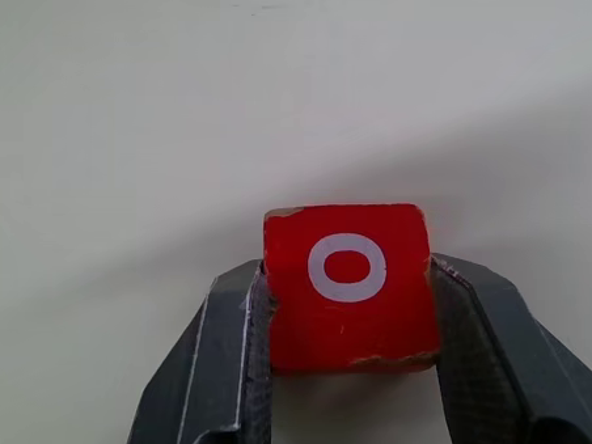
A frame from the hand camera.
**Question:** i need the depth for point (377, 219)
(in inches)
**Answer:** 3.9 in

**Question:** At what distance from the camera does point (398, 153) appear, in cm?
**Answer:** 12.0 cm

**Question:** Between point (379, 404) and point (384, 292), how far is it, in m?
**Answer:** 0.025 m

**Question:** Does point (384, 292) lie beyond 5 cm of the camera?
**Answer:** yes

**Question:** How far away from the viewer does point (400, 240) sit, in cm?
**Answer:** 9.7 cm

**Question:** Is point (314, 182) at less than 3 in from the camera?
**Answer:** no

